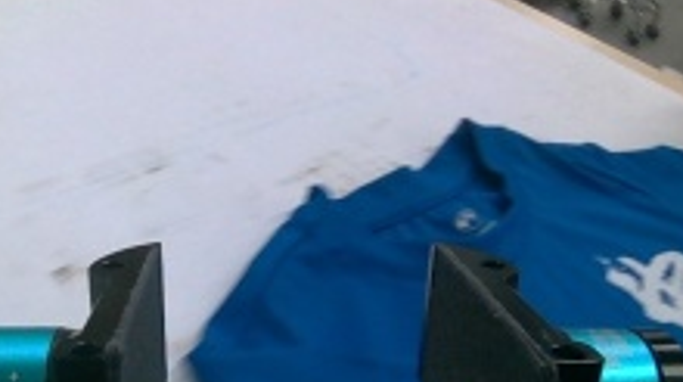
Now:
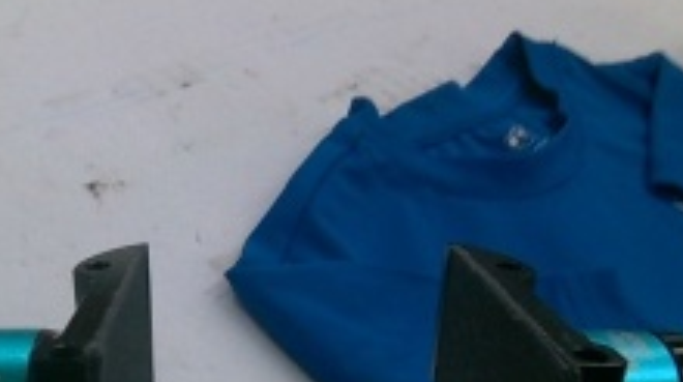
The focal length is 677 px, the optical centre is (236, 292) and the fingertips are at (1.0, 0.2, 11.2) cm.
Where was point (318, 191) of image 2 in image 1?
[274, 276]
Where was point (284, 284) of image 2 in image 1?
[240, 367]
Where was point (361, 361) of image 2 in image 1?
out of view
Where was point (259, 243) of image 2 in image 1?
[218, 327]
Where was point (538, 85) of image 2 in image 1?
[487, 168]
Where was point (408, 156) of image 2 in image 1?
[361, 241]
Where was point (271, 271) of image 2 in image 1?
[228, 354]
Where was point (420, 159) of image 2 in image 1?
[373, 243]
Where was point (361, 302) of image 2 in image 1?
out of view
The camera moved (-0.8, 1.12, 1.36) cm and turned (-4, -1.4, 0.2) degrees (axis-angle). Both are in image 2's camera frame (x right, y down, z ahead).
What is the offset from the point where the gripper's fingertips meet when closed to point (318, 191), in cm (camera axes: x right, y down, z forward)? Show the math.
In image 1: (274, 276)
Lens distortion: small
Corrected for the turn = (274, 276) rotated by (4, 1.4, -0.2) degrees = (291, 228)
Disparity in y = 228 - 191 = 37 px
Pixels from centre = 228 - 292 = -64 px
Depth = (focal length × move down - pixels from centre × move ahead) / disparity = (677 × 1.12 - (-64) × 1.36) / 37 = (758.24 - (-87.04)) / 37 = 845.28 / 37 = 22.8 cm
Right of the camera = (x - centre x) × depth / focal length = (318 - 236) × 22.8 / 677 = 2.8 cm
Down from the camera = (y - centre y) × depth / focal length = (191 - 292) × 22.8 / 677 = -3.4 cm
Offset = (right, down, depth) - fingertips = (2.8, -3.4, 22.8) - (1.0, 0.2, 11.2) = (1.8, -3.6, 11.6) cm
Between the fingers? no
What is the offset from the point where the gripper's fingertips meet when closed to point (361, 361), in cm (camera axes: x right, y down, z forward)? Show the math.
In image 1: out of view, so can't triangulate
Depth ≈ 17.9 cm
Right of the camera = (x - centre x) × depth / focal length = (361 - 236) × 17.9 / 677 = 3.3 cm
Down from the camera = (y - centre y) × depth / focal length = (361 - 292) × 17.9 / 677 = 1.8 cm
Offset = (right, down, depth) - fingertips = (3.3, 1.8, 17.9) - (1.0, 0.2, 11.2) = (2.3, 1.6, 6.7) cm
Between the fingers? no
